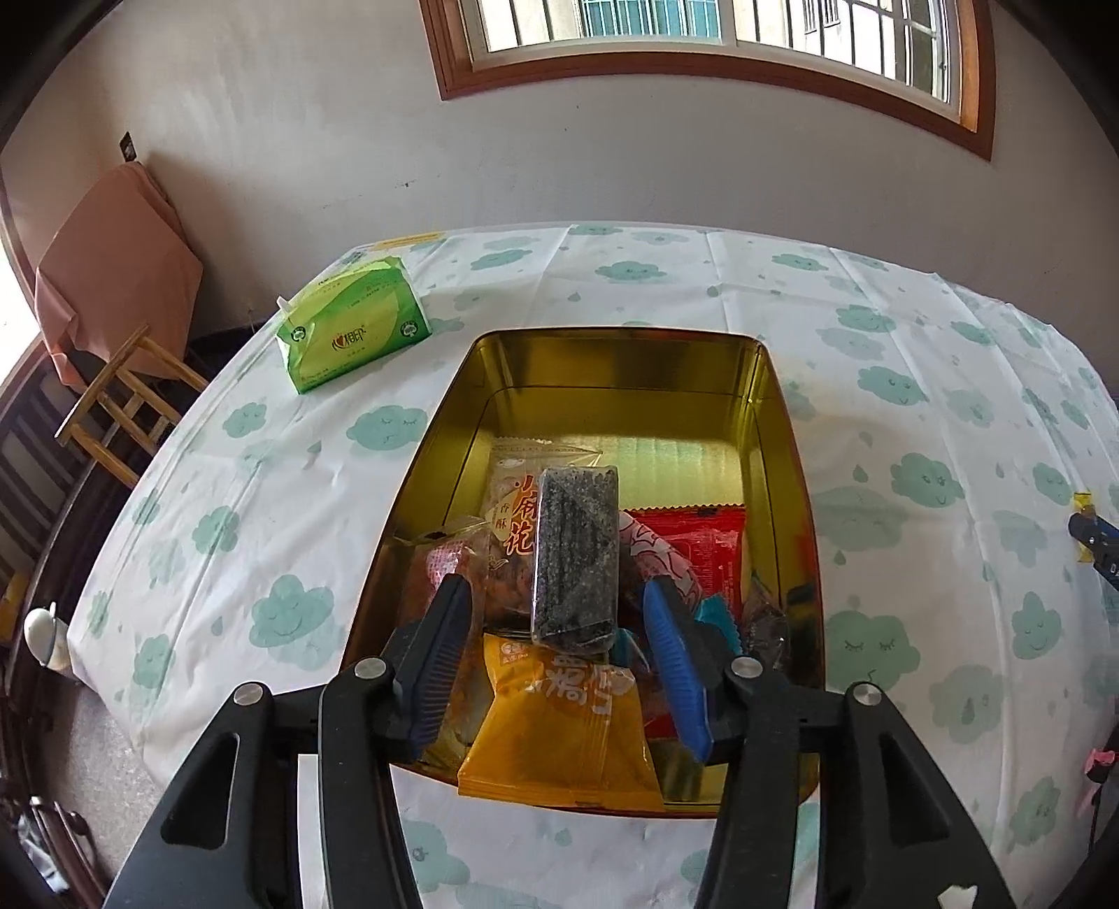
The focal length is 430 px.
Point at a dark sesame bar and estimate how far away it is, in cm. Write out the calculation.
Pixel: (574, 552)
Endpoints: (573, 655), (579, 467)
Apparent size = √((579 − 573)² + (655 − 467)²) = 188 px
Real size ≈ 6.2 cm
Depth = focal length × real size ÷ apparent size = 430 × 6.2 ÷ 188 = 14.2 cm
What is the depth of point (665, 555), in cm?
15.4
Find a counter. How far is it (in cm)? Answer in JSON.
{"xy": [909, 391], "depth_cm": 25.0}
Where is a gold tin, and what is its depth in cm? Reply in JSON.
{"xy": [616, 364], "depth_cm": 25.8}
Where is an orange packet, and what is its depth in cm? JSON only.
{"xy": [559, 741], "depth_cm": 11.5}
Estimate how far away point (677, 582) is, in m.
0.15
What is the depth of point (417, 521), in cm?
19.9
